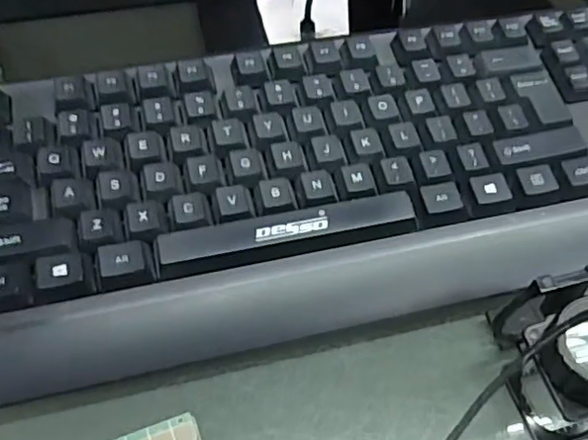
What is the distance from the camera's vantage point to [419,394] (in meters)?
0.246

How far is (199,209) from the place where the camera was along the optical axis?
27.5 cm

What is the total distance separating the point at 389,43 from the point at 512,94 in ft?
0.232

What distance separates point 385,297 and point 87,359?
0.126m

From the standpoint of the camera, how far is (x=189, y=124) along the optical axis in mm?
301

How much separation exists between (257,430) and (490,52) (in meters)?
0.229

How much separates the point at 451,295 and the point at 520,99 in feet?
0.366

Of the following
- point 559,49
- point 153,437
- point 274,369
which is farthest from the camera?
point 559,49

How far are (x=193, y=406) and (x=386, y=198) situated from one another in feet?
0.409

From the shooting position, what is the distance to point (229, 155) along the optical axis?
29.1cm

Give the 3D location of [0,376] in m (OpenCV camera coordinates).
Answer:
(-0.113, 0.062, 0.244)

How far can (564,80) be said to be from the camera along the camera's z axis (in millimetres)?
317

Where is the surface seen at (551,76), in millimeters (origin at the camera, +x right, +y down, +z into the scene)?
(137, -74, 318)

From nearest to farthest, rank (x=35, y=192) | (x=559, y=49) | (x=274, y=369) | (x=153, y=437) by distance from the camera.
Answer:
(x=153, y=437)
(x=274, y=369)
(x=35, y=192)
(x=559, y=49)

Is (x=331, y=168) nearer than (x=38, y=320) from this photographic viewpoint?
No

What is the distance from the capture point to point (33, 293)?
0.841 feet

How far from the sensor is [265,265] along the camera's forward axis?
0.859 feet

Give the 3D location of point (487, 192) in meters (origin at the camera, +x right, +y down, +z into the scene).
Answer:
(0.091, -0.012, 0.277)

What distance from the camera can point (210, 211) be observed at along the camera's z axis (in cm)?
27.4

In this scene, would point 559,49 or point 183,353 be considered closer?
point 183,353

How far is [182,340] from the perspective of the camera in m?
0.253

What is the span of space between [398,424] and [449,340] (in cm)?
4.8

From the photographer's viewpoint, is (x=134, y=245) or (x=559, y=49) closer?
(x=134, y=245)
